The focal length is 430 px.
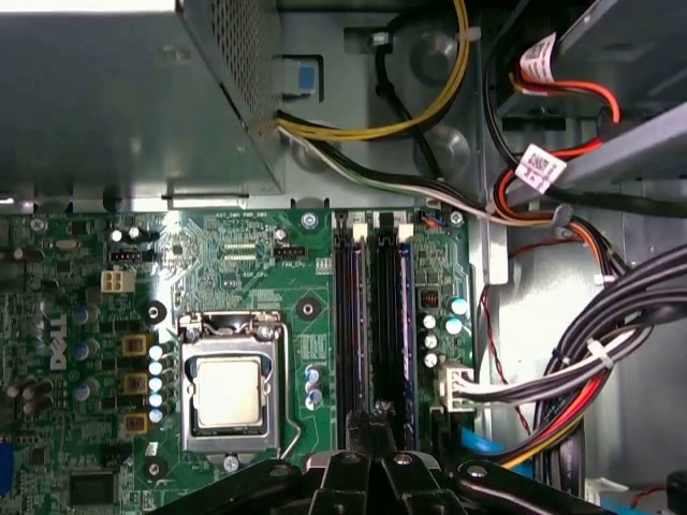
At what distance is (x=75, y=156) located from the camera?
14.8 centimetres

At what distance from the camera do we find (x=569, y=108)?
0.690 feet

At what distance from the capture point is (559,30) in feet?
0.502

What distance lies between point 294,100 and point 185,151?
0.316 ft

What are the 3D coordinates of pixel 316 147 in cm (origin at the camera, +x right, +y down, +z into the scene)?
(-1.3, -5.5, 20.2)

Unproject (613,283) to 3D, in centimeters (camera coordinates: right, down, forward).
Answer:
(10.3, 0.8, 16.1)

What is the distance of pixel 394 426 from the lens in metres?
0.195

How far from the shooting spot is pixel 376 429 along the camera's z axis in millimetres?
144

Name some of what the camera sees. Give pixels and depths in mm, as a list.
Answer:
- motherboard (247, 252): 209 mm
- processor socket (229, 388): 200 mm
- grey power supply box (108, 97): 102 mm

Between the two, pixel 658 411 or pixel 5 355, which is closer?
pixel 5 355

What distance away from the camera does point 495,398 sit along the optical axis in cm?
17.0

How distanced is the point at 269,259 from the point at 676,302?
165mm

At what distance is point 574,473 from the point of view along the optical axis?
0.153m

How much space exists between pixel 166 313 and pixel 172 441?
2.42 inches

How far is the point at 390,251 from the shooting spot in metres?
0.200

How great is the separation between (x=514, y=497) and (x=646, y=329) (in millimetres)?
99

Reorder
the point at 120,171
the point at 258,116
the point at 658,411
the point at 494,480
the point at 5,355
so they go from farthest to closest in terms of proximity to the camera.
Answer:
1. the point at 658,411
2. the point at 5,355
3. the point at 120,171
4. the point at 258,116
5. the point at 494,480
